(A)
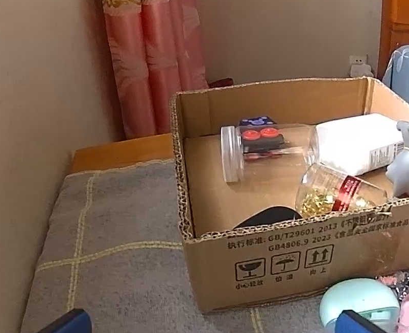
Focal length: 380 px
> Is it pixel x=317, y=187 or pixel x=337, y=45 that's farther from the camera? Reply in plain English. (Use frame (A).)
Pixel x=337, y=45 is more distant.
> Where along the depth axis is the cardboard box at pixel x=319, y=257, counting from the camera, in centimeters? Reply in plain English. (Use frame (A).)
24.6 centimeters, roughly.
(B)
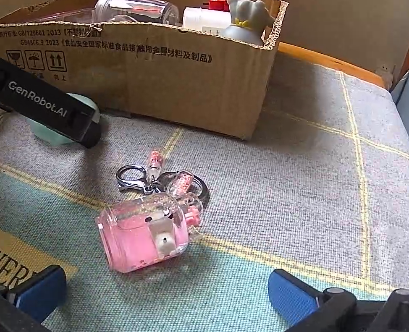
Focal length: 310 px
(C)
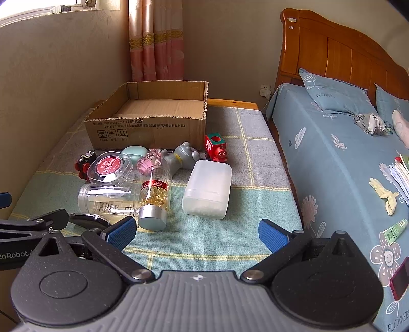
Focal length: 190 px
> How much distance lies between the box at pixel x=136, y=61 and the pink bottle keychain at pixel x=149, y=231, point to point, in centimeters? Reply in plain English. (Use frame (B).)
13.1 centimeters or so.
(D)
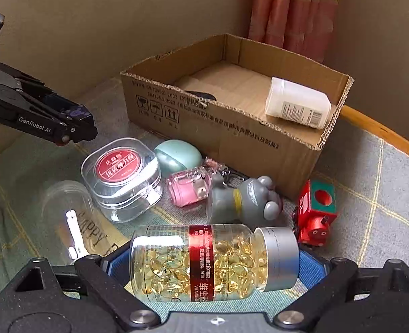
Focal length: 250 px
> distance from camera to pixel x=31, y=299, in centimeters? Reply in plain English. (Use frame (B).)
Somewhere near 8.9 centimeters.
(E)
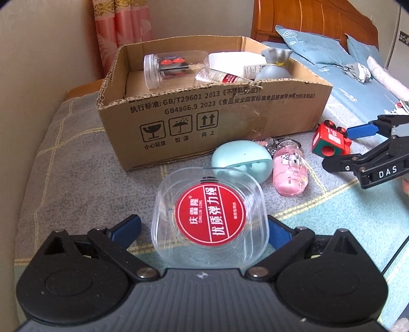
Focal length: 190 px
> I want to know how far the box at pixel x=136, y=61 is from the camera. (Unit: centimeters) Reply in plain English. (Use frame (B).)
Roughly 21.2 centimeters from the viewpoint.
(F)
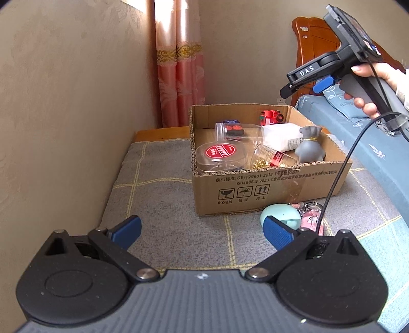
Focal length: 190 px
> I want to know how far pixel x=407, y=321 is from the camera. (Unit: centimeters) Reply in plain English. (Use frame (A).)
Depth: 21.3 centimeters.
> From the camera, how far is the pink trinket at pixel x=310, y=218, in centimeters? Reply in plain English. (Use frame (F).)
Around 22.4 centimeters.
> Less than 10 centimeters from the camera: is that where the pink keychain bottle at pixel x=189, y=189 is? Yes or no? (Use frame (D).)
no
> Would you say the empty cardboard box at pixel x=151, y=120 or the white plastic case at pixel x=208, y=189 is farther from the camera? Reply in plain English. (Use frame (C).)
The empty cardboard box is further.
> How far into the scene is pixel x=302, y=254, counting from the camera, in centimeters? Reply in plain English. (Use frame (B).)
I'd estimate 16.9 centimeters.
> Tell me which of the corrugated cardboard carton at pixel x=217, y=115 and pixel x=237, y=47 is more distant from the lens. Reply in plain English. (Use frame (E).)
I'd go with pixel x=237, y=47.
